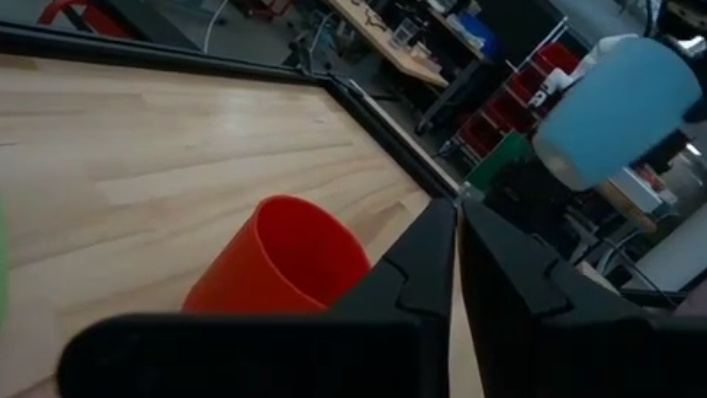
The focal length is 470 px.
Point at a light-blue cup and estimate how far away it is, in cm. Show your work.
Pixel: (622, 109)
Endpoints: (556, 176), (677, 55)
Size in the image = sqrt((677 - 556)**2 + (176 - 55)**2) = 171 px
True size ~ 11.7 cm
Depth = focal length * true size / size in the image = 470 * 11.7 / 171 = 32.2 cm
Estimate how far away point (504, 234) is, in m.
0.084
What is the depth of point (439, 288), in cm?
6.5
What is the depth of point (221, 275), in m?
0.250
